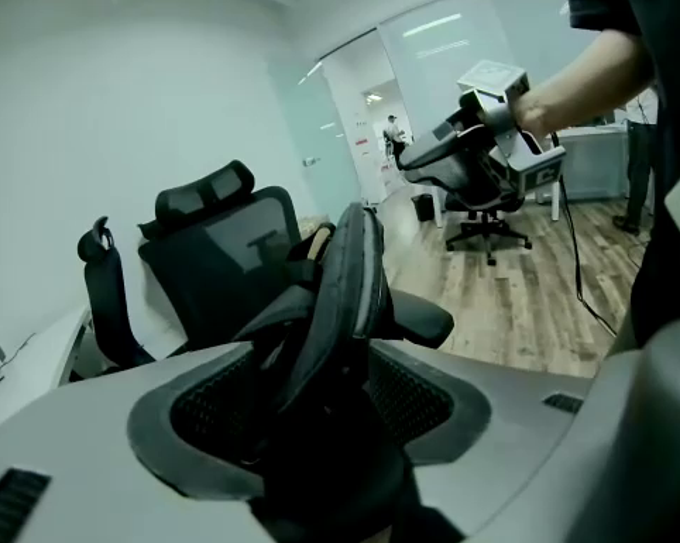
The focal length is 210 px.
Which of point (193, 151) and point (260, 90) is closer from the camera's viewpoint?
point (193, 151)

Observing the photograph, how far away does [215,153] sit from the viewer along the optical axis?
4.875 ft

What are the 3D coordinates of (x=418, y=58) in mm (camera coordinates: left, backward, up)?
(-1032, -1748, 2460)

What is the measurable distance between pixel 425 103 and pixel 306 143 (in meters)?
1.567

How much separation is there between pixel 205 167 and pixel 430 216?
2508 millimetres

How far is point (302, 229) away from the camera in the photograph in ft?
6.667

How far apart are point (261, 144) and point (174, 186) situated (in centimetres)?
102.8

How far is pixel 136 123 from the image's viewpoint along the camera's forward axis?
0.898m

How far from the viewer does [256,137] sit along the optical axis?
5.894ft

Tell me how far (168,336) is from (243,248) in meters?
1.322

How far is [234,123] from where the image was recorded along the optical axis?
5.204 feet

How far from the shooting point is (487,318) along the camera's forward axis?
3.603ft

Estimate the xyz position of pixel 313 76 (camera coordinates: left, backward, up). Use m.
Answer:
(0.303, -2.295, 2.781)

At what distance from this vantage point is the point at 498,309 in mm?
1112

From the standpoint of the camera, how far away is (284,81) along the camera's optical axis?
6.401 feet

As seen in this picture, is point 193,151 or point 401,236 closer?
point 193,151

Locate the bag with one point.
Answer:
[350, 285]

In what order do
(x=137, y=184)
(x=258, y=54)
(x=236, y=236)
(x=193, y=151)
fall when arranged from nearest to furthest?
(x=236, y=236) → (x=137, y=184) → (x=193, y=151) → (x=258, y=54)
